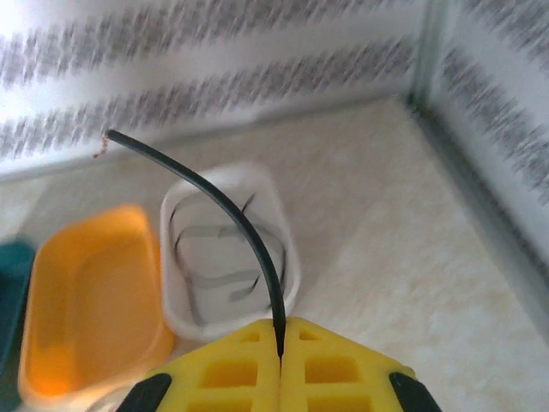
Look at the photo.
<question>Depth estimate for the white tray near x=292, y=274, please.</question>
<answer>About 40.0 centimeters.</answer>
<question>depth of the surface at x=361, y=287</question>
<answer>About 43.3 centimeters.</answer>
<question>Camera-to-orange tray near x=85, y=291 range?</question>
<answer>About 48.9 centimeters.</answer>
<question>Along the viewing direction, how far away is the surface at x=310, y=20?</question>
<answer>About 55.3 centimeters.</answer>
